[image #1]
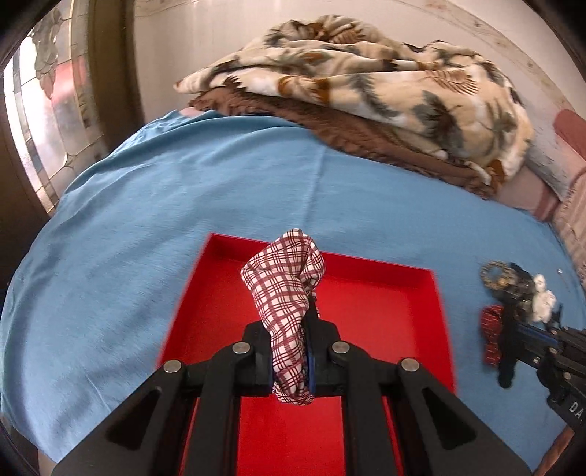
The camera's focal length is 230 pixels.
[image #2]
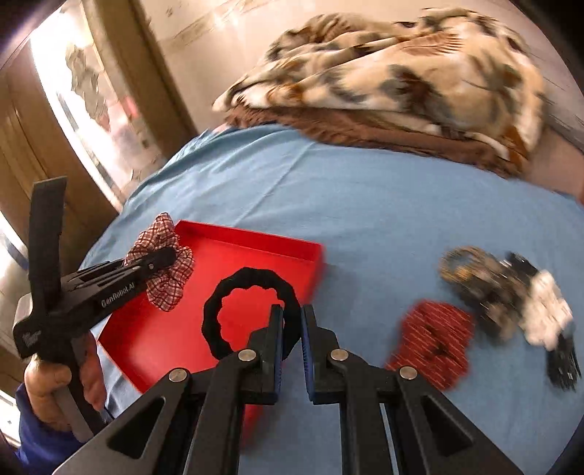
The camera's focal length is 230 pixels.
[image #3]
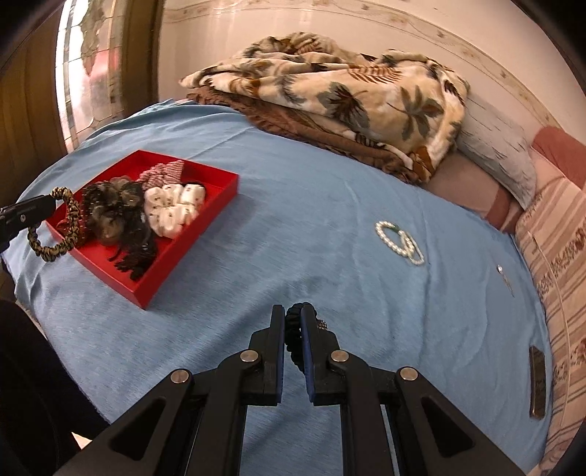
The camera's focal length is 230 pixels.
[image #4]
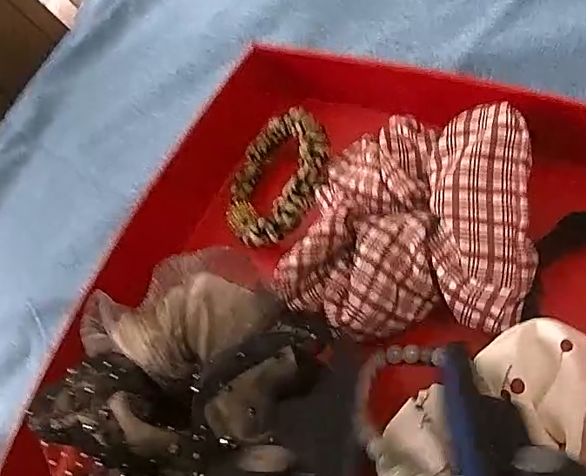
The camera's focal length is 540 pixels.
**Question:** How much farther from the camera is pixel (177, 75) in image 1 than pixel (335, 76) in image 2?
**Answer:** 29.8cm

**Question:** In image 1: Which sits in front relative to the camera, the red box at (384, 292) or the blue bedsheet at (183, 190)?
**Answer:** The red box

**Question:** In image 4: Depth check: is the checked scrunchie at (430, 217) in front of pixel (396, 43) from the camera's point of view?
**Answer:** Yes

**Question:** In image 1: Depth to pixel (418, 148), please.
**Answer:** 40.0cm

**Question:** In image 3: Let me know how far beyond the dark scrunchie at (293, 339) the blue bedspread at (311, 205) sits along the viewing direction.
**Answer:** 24.8cm

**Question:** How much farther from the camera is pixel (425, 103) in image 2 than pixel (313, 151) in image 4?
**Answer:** 9.0cm

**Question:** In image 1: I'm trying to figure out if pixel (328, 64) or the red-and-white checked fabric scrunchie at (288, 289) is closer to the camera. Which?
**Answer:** The red-and-white checked fabric scrunchie at (288, 289)

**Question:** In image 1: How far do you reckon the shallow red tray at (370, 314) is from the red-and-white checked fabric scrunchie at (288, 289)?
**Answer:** 14.2cm

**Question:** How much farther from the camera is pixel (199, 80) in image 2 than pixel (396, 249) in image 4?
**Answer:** 67.1cm

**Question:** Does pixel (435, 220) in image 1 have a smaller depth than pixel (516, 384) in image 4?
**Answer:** No

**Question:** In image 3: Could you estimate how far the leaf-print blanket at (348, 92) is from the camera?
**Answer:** 43.1cm

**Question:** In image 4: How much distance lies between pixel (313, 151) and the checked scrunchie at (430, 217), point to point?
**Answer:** 5.6cm

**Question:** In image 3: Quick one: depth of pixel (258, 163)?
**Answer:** 42.7cm

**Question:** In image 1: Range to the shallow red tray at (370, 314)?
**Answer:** 20.3cm

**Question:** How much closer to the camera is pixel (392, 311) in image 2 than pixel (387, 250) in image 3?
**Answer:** 11.9cm

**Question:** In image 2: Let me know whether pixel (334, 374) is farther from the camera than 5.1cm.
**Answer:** Yes

